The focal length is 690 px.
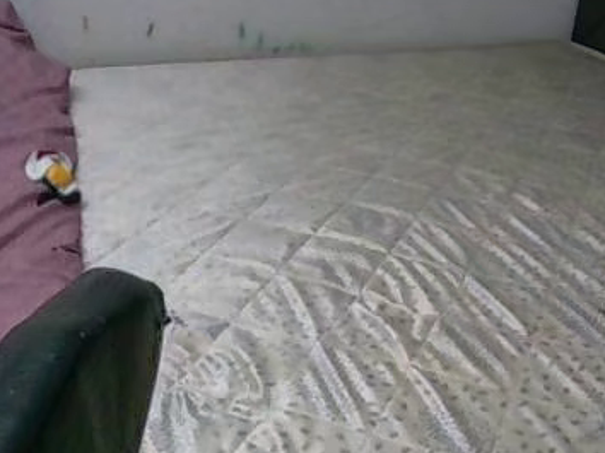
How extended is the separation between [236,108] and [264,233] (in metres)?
0.432

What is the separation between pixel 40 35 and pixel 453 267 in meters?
0.953

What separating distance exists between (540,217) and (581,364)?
30.3 centimetres

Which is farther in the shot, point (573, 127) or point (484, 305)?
point (573, 127)

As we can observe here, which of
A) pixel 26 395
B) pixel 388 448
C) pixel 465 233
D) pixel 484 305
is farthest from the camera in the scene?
pixel 465 233

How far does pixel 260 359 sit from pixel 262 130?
1.833 ft

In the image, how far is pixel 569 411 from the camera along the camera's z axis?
608mm

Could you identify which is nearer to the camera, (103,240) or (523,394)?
(523,394)

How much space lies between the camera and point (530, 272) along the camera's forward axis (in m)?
0.803

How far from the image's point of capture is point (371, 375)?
0.644m

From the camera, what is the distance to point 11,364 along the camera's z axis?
7.0 centimetres

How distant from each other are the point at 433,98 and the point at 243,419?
0.889 m

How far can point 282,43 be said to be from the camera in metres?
1.516

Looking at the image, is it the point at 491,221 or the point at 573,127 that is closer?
the point at 491,221

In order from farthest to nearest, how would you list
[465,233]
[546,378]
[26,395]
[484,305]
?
[465,233], [484,305], [546,378], [26,395]

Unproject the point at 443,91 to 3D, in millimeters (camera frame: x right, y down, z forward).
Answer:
(276, -263, 1358)

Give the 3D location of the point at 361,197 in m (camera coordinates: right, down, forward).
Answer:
(0.081, -0.039, 0.951)

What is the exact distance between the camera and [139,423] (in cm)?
9.5

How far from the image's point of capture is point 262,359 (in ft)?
2.167

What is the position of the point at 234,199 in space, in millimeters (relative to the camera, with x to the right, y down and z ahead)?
(-89, -36, 938)

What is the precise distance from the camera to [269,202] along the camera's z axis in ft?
3.057

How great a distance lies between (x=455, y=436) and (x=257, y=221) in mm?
404

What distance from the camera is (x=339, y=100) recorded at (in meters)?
1.291
